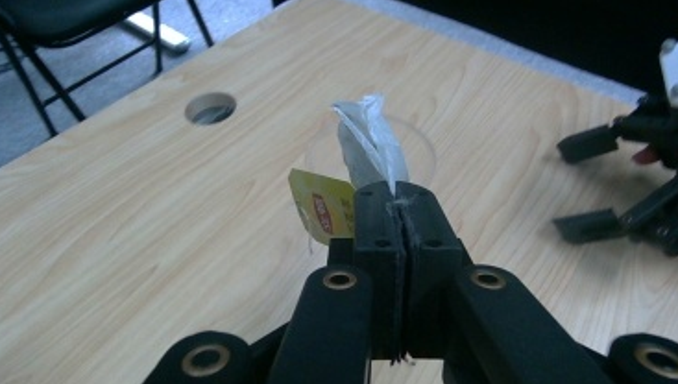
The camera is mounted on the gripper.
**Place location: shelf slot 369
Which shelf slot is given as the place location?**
Slot 369

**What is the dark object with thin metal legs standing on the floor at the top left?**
It is a chair.

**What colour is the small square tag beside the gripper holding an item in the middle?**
The tag is yellow.

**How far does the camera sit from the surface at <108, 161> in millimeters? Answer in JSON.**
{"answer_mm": 358}

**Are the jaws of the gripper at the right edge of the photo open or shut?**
Open

